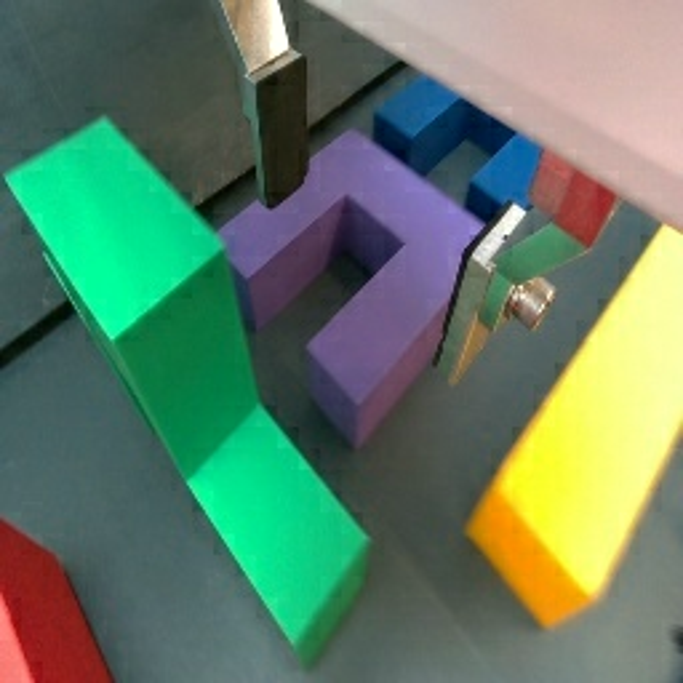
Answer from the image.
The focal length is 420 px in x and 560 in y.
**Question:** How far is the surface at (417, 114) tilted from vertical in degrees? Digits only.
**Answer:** 90

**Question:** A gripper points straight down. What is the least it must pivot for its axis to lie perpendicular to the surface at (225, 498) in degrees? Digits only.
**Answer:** 1

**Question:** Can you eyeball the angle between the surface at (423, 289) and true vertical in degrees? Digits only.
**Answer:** 89

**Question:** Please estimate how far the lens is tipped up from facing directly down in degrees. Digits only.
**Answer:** 37

